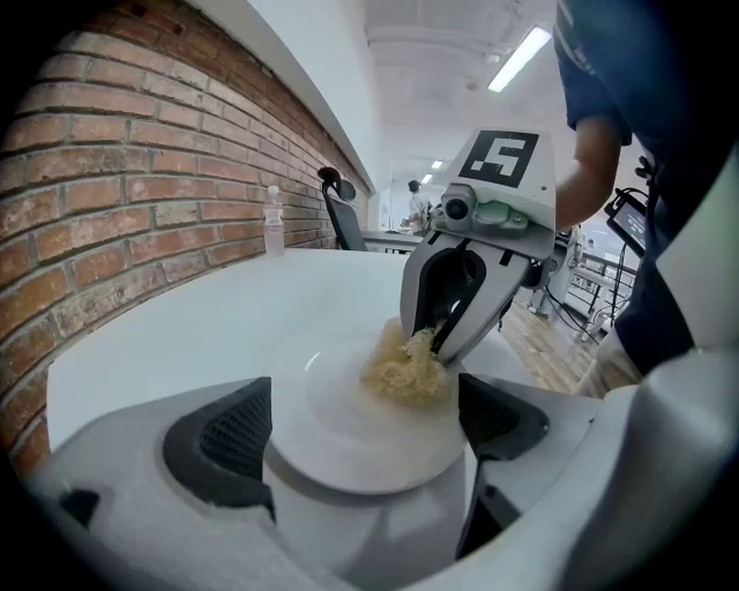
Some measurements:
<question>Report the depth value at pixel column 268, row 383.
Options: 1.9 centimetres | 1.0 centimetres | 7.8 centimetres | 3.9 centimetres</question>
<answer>7.8 centimetres</answer>
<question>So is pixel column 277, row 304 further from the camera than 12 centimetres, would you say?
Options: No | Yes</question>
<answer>Yes</answer>
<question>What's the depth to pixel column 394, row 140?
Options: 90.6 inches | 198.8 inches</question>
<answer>90.6 inches</answer>
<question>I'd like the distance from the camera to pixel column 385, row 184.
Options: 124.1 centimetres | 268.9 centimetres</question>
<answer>268.9 centimetres</answer>
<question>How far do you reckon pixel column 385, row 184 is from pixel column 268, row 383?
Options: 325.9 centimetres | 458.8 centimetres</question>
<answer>325.9 centimetres</answer>
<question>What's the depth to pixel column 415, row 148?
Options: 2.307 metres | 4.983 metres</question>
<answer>2.307 metres</answer>
